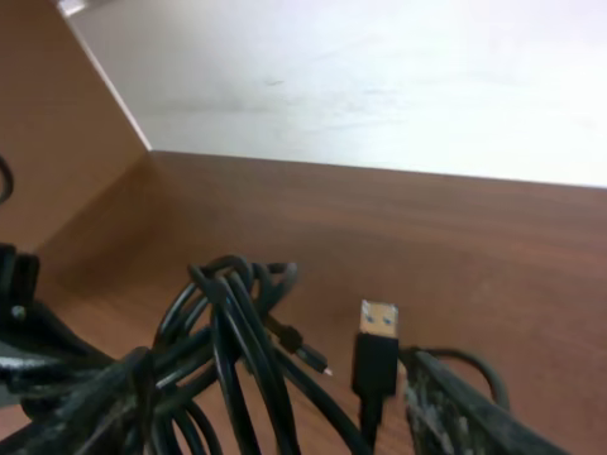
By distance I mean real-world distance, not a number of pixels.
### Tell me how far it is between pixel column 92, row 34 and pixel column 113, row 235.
45 centimeters

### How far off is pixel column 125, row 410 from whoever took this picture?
7 centimeters

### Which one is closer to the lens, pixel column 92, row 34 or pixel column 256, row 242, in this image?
Pixel column 256, row 242

